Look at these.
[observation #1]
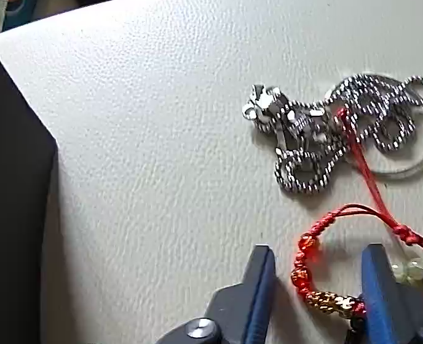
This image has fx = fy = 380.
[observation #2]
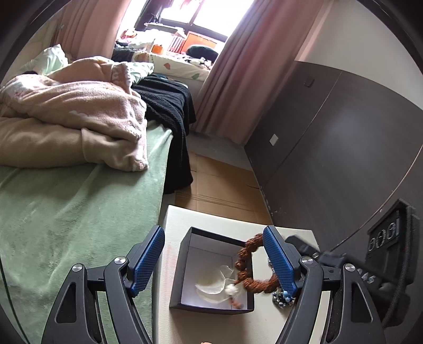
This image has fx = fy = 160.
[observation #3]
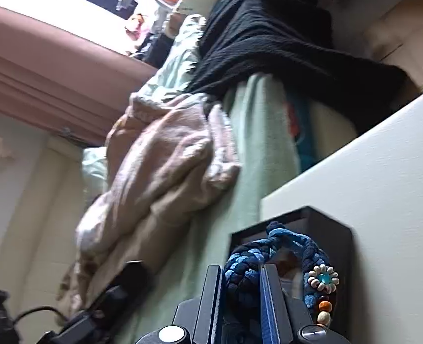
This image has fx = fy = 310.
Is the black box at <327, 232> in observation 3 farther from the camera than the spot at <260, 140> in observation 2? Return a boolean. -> false
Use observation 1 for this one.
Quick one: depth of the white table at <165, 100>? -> 16.0 centimeters
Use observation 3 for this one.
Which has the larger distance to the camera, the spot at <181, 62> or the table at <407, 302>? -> the spot at <181, 62>
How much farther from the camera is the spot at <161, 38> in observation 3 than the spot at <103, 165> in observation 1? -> 154.2 centimeters
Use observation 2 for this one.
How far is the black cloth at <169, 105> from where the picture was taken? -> 56.9 centimeters
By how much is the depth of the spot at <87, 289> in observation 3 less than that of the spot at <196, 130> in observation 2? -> 54.5 centimeters
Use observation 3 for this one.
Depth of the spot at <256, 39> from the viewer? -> 67.0 centimeters
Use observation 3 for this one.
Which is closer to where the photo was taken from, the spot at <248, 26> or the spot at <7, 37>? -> the spot at <248, 26>
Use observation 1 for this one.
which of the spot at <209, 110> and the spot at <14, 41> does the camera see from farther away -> the spot at <14, 41>
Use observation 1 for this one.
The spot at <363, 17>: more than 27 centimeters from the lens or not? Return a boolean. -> false
